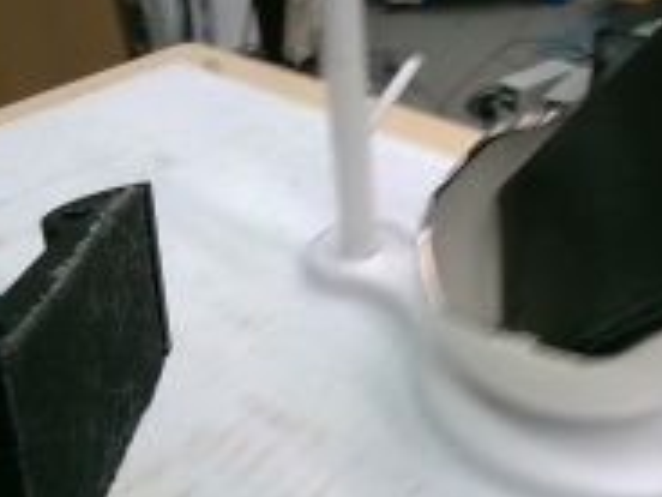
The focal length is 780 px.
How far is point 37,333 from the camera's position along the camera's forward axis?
7.5 centimetres

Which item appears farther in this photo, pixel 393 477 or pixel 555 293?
pixel 393 477

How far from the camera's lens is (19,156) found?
614mm

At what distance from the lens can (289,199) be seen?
51.7 centimetres

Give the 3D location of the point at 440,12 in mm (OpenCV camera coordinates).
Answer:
(409, -867, 2887)

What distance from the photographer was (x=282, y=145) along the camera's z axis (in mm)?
587

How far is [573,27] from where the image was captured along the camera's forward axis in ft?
8.648

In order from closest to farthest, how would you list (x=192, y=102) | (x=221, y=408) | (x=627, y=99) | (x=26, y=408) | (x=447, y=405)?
(x=26, y=408) → (x=627, y=99) → (x=447, y=405) → (x=221, y=408) → (x=192, y=102)

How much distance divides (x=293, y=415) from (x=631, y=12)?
1.591 m

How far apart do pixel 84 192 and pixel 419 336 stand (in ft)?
0.961

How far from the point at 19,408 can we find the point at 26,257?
1.464ft

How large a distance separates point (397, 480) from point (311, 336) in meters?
0.102

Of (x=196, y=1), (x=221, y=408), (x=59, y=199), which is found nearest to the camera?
(x=221, y=408)

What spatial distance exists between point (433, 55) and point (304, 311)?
7.451 ft

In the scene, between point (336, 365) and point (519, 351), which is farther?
point (336, 365)

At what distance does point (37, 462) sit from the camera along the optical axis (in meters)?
0.074

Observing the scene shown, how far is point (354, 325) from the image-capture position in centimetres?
40.0

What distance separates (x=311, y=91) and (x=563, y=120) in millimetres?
390

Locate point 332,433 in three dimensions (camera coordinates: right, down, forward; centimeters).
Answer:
(0.1, 8.1, 34.1)

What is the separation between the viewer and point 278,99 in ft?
2.173

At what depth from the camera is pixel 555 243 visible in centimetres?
29.5

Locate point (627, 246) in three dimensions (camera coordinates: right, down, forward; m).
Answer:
(0.096, -0.001, 0.248)

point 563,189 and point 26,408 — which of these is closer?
point 26,408
